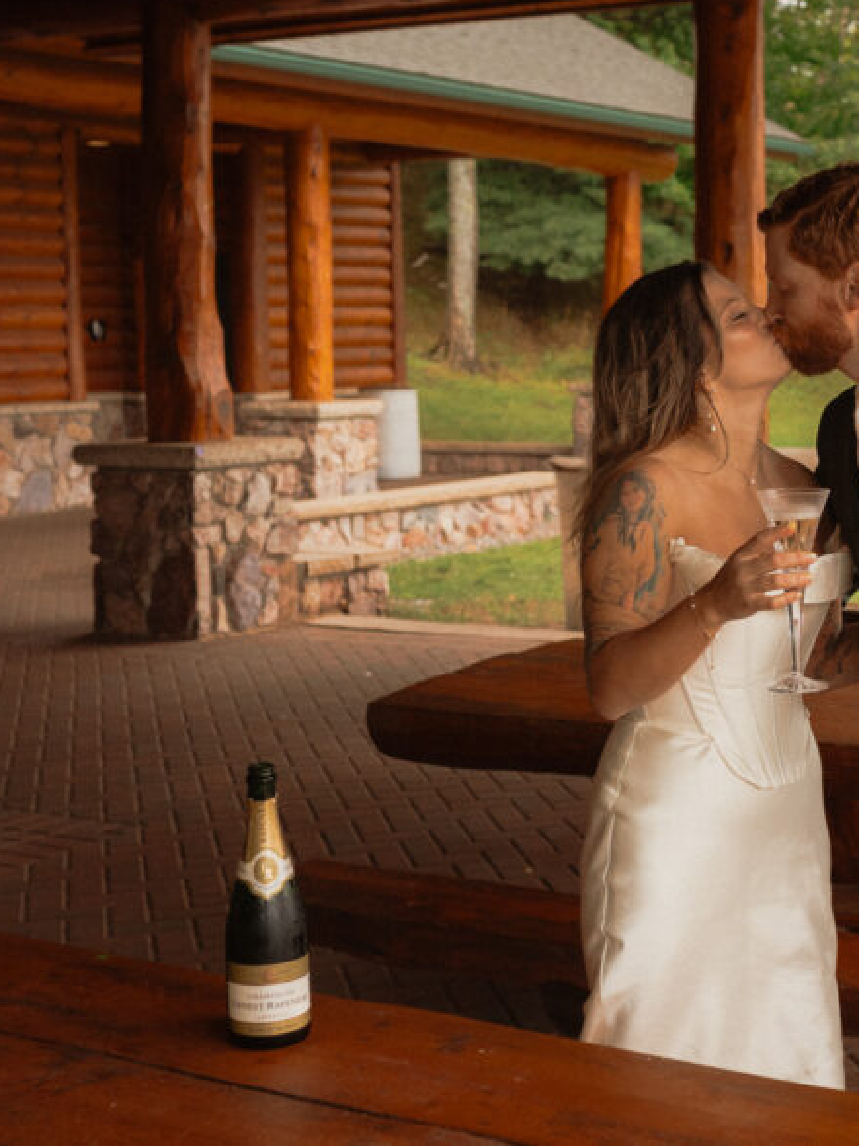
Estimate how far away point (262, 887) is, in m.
1.870
